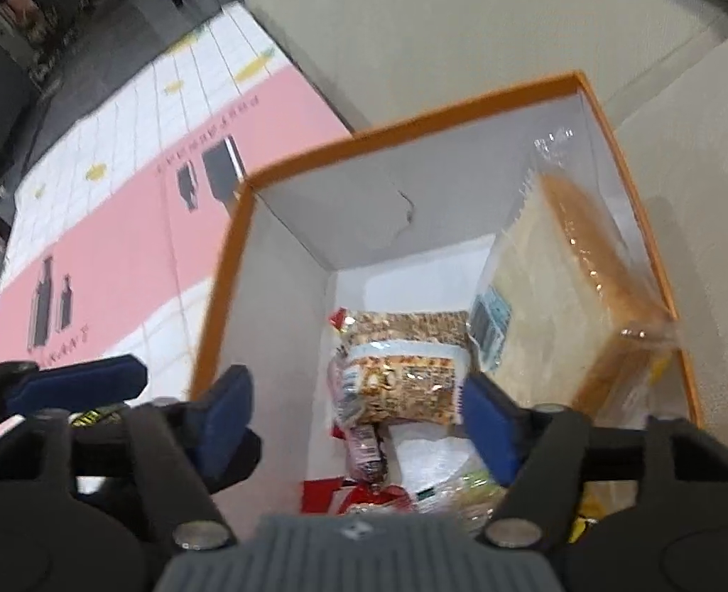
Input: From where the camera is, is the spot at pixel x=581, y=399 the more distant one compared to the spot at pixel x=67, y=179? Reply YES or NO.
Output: NO
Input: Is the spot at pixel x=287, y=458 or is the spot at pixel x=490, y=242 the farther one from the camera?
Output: I'd go with the spot at pixel x=490, y=242.
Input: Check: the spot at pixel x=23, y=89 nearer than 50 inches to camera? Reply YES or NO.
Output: NO
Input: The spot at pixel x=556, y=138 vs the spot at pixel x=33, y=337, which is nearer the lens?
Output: The spot at pixel x=556, y=138 is closest.
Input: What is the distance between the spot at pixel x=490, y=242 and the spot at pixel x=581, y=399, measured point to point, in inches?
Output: About 7.3 inches apart.
